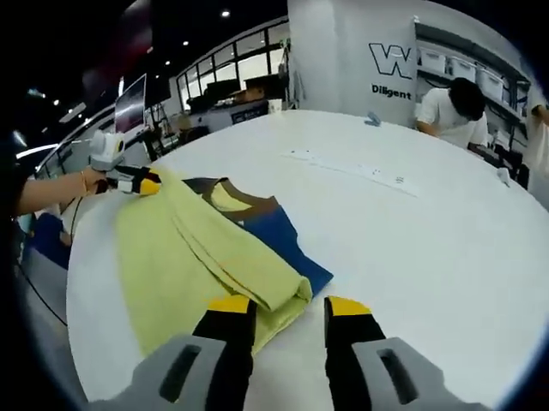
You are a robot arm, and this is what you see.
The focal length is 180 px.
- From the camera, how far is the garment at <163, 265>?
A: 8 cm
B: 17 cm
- B
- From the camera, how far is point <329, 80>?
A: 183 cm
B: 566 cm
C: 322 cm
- A
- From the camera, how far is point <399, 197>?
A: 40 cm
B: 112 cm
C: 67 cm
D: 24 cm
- D
